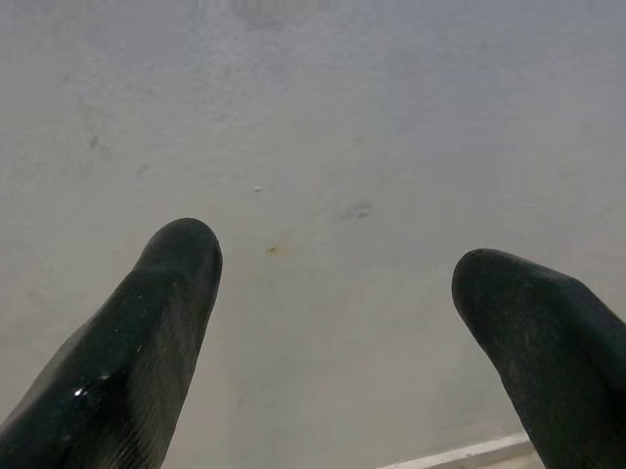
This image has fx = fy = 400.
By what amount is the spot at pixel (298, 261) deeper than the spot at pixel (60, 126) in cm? 10.6 cm.
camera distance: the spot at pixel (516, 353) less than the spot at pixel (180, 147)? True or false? True.
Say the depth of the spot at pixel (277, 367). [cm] 42.7 cm.
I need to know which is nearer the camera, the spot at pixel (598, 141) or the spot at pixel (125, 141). The spot at pixel (125, 141).
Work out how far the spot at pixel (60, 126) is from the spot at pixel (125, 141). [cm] 3.7 cm.
